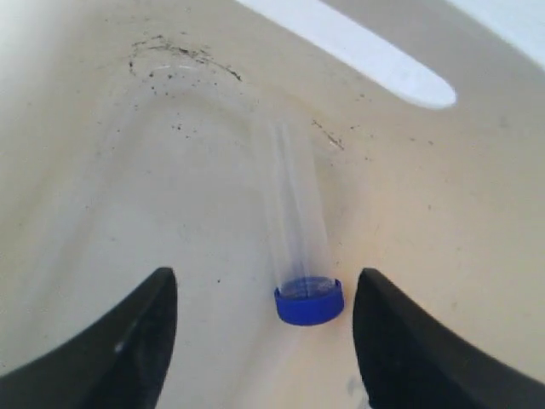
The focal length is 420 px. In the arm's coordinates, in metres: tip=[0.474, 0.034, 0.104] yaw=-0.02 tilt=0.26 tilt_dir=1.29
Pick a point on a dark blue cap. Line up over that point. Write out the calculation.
Dark blue cap: pixel (310, 301)
Where the gripper would land: (254, 228)
Offset right in the image ≈ 0.027 m
Offset up in the image ≈ -0.030 m
Image right, in the arm's axes = (cos(yaw), sin(yaw)) = (cos(-0.02), sin(-0.02)) = (1.000, -0.020)
Image up, in the arm's axes = (-sin(yaw), cos(yaw)) = (0.020, 1.000)
Move = offset right * image right + offset up * image up = 0.027 * (1.000, -0.020) + (-0.030) * (0.020, 1.000) = (0.026, -0.031) m
New position = tip + move = (0.474, 0.034) + (0.026, -0.031) = (0.500, 0.003) m
Distance to move = sqrt(0.026^2 + (-0.031)^2) = 0.040 m
Lined up to begin with (within 0.02 m)? 0.040 >= 0.02, so no
